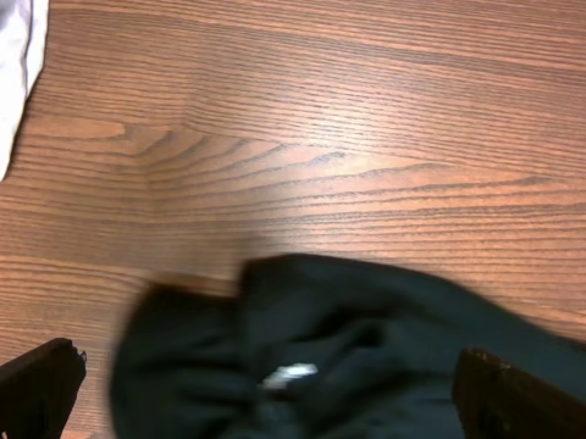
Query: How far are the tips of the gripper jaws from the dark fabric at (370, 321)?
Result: 27.9 centimeters.
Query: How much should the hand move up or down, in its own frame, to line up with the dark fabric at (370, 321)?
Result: 16.3 centimeters down.
